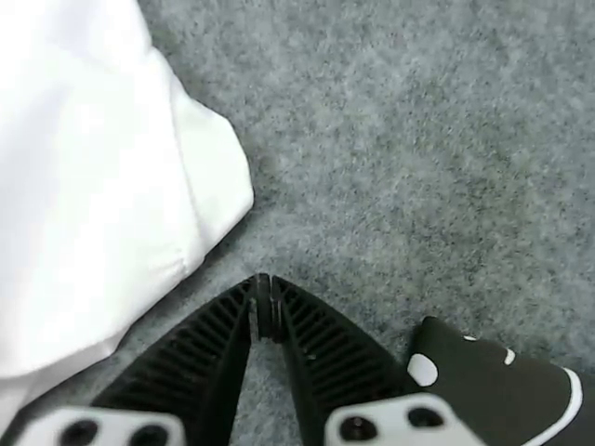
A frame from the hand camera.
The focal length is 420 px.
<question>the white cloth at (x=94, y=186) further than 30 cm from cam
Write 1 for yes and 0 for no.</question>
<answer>0</answer>
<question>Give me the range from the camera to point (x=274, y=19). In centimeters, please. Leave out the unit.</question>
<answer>15.5</answer>
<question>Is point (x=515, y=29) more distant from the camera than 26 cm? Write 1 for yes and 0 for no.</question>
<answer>0</answer>
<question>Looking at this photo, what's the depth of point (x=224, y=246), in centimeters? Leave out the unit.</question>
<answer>15.5</answer>
